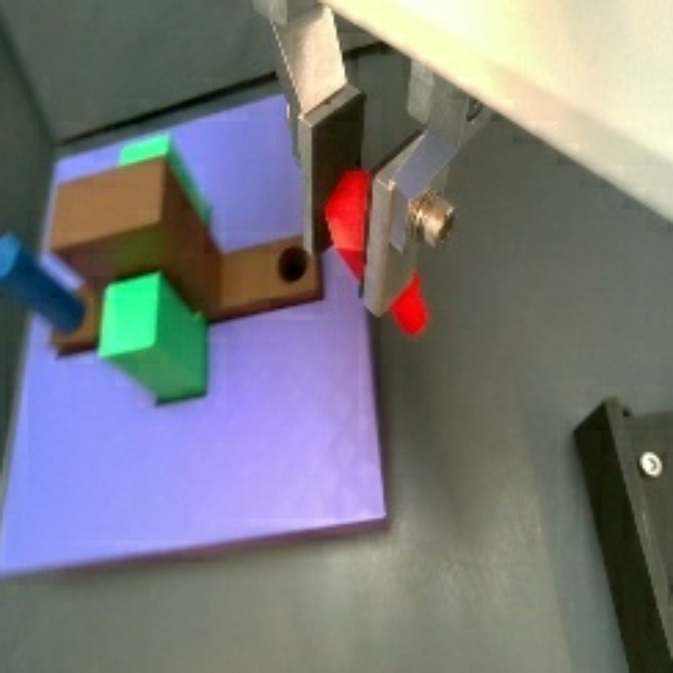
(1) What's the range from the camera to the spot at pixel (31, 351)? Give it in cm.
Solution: Looks like 28.8 centimetres.
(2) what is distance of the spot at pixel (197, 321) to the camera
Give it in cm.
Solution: It's roughly 25.6 centimetres from the lens.
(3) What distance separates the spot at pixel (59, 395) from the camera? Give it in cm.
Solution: 27.4 centimetres, roughly.
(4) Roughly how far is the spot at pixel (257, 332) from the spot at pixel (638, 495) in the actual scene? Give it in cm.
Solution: Around 20.9 centimetres, point to point.
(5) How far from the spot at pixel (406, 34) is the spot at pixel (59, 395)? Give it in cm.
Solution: It comes to 28.4 centimetres.
